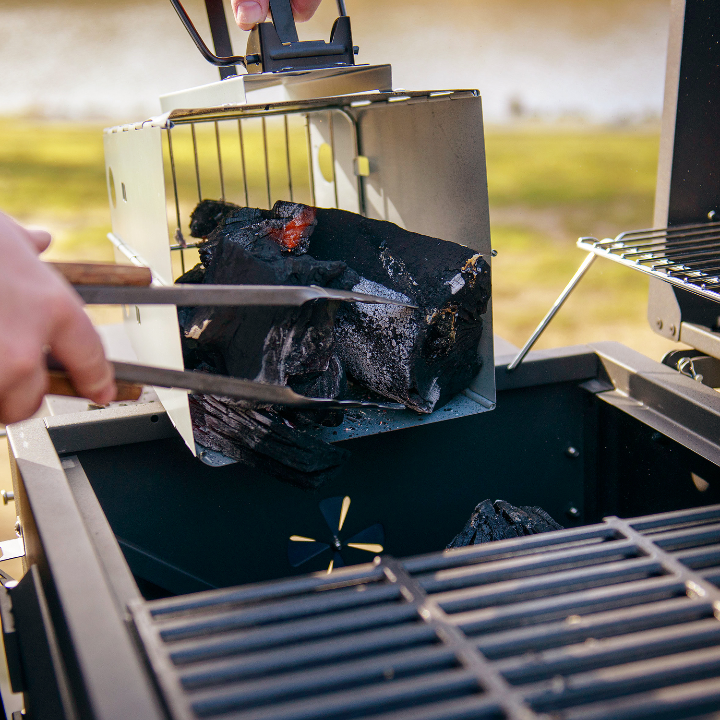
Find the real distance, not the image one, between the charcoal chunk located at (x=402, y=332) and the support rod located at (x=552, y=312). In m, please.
About 0.143 meters.
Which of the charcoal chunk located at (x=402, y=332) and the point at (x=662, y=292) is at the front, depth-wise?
The charcoal chunk located at (x=402, y=332).
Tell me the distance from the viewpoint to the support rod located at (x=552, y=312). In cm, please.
About 79.5 centimeters.
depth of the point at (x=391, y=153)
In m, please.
About 0.837 meters.
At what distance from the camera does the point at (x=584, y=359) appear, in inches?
About 32.3 inches.
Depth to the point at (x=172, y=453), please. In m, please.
About 0.737 meters.
